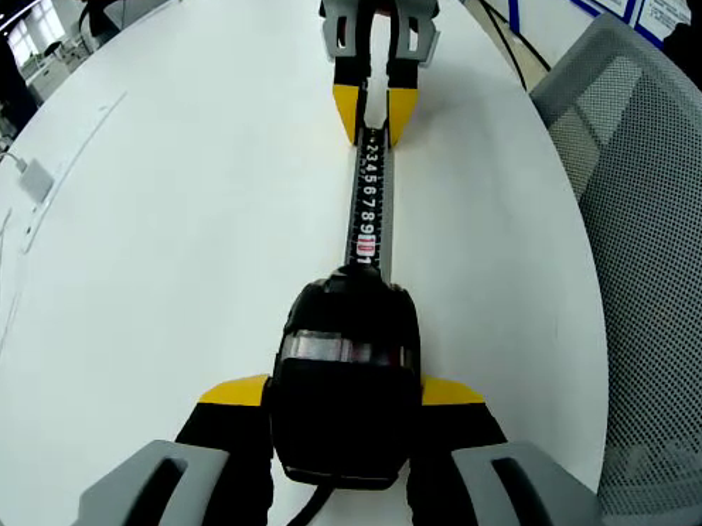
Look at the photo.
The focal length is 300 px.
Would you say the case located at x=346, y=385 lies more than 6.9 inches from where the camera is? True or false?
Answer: false
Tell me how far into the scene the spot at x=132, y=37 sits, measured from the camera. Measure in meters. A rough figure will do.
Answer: around 0.51 meters
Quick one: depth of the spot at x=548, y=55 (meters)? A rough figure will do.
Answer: around 1.48 meters
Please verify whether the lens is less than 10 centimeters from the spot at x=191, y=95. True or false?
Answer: false
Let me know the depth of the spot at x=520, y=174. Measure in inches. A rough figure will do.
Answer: around 8 inches
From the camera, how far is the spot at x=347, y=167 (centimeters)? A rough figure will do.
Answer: around 22 centimeters
